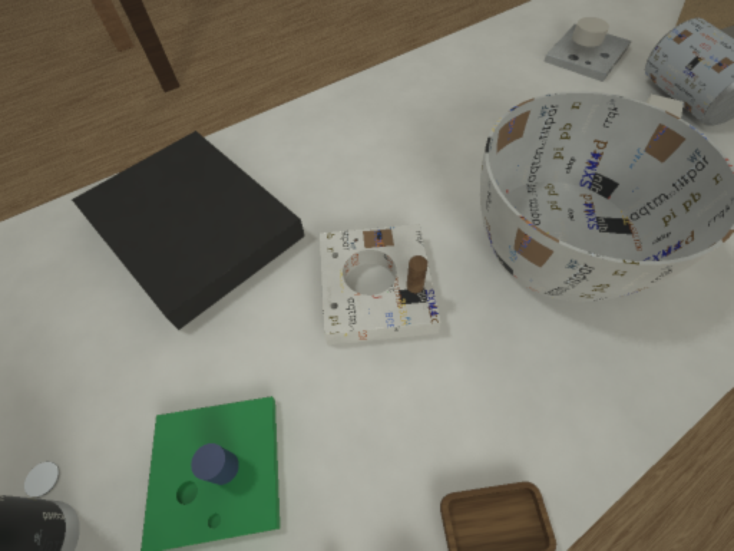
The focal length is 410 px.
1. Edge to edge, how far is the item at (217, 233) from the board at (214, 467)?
8 centimeters
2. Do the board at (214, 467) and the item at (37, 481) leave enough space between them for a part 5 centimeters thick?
yes
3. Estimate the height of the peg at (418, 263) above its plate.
3 centimeters
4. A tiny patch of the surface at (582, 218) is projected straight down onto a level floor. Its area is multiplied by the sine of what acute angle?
90 degrees
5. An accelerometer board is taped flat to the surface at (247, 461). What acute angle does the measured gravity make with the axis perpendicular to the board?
0 degrees
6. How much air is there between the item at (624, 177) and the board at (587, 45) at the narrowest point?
20 centimeters
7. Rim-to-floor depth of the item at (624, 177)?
9 centimeters
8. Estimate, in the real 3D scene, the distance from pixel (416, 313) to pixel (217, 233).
20 centimeters
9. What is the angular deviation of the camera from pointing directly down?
32 degrees
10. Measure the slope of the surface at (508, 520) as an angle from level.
0 degrees
